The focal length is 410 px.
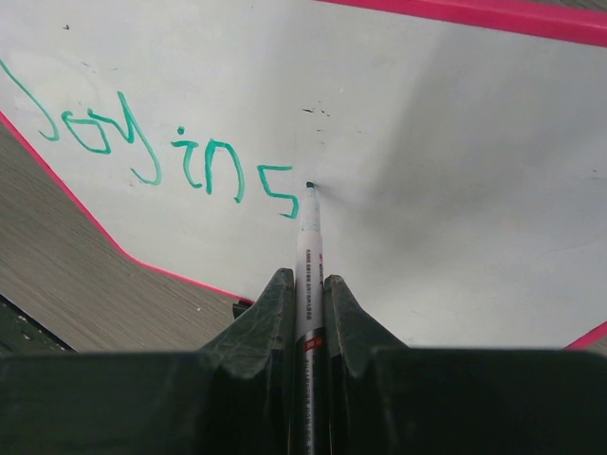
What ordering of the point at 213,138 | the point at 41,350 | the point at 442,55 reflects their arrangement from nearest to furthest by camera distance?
the point at 442,55 < the point at 213,138 < the point at 41,350

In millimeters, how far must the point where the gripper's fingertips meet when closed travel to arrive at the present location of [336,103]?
68

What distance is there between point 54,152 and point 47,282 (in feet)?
0.815

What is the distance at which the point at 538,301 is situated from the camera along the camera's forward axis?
0.208 meters

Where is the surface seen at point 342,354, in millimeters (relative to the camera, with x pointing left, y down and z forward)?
(-7, 24, 76)

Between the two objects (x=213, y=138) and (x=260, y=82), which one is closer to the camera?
(x=260, y=82)

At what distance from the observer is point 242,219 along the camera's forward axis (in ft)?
0.817

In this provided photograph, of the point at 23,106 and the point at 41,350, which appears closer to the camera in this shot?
the point at 23,106

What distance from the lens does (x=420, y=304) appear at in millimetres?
256

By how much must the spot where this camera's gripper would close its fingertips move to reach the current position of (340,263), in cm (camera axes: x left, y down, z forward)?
(-1.9, 0.2, 10.0)

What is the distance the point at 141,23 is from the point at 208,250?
17.8cm

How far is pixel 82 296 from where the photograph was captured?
43.6 centimetres

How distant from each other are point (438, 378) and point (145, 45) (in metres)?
0.164

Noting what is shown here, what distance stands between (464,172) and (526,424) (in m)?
0.141

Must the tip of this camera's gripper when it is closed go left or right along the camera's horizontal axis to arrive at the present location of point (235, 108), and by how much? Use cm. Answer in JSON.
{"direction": "left", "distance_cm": 3.2}

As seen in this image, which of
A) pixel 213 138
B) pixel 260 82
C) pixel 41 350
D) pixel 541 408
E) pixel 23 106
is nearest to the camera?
pixel 541 408

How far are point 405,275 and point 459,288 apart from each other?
0.100 ft

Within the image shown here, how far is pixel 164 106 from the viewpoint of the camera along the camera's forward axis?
182 millimetres

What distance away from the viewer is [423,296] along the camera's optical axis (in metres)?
0.247

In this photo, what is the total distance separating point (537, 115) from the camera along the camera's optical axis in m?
0.129

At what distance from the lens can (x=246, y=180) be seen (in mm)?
216

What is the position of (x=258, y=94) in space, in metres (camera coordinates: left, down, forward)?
(0.018, -0.054, 0.166)

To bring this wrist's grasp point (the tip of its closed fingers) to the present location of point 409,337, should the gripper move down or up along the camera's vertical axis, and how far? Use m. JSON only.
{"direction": "down", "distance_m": 0.061}

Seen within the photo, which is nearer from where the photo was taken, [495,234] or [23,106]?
[495,234]

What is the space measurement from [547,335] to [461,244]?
0.091 metres

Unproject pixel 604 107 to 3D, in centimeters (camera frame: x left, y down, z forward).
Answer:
(-9.0, -3.6, 11.8)

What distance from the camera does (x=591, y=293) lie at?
0.618 ft
